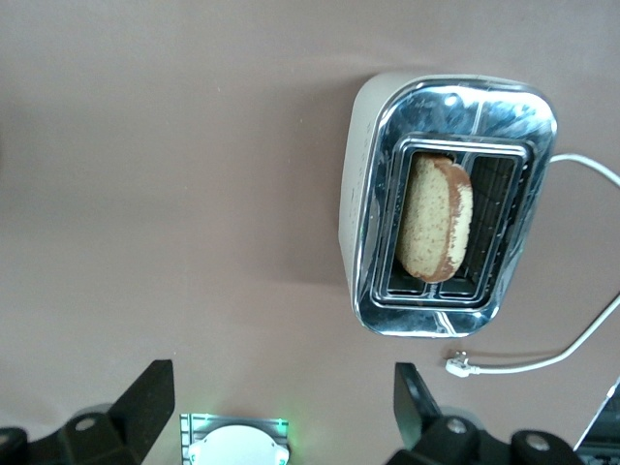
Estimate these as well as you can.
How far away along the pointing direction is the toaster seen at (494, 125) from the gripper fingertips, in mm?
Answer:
around 144 millimetres
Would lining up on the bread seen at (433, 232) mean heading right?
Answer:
yes
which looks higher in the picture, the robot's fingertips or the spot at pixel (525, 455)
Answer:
the robot's fingertips
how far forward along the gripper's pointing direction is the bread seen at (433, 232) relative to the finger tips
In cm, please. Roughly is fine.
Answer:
around 15 centimetres
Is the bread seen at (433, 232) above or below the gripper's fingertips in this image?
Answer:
above
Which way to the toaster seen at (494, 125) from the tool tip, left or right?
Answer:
right
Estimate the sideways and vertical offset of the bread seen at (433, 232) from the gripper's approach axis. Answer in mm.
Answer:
111 millimetres to the right, 44 millimetres up
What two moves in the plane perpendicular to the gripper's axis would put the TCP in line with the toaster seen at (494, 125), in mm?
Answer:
156 millimetres to the right, 129 millimetres up
